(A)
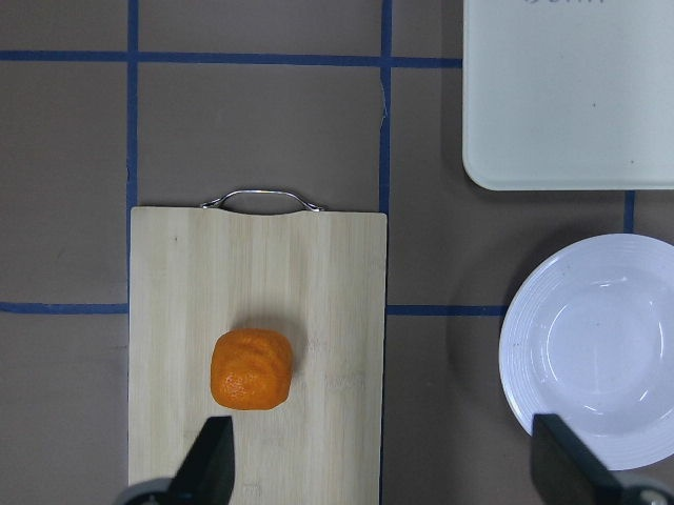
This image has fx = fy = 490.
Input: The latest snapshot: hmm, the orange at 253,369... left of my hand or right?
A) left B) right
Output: A) left
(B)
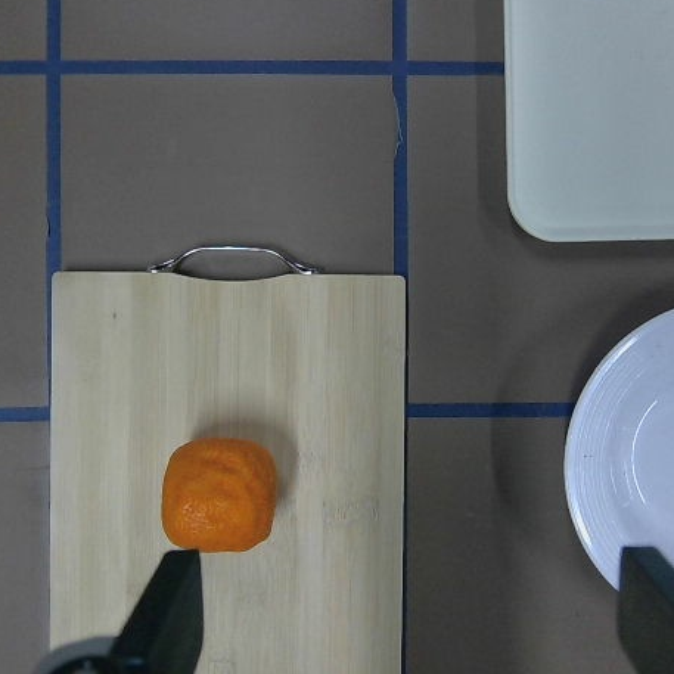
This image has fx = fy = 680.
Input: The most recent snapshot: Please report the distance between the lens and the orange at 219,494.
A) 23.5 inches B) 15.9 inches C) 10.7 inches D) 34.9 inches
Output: B) 15.9 inches
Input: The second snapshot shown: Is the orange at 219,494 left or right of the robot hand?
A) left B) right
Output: A) left
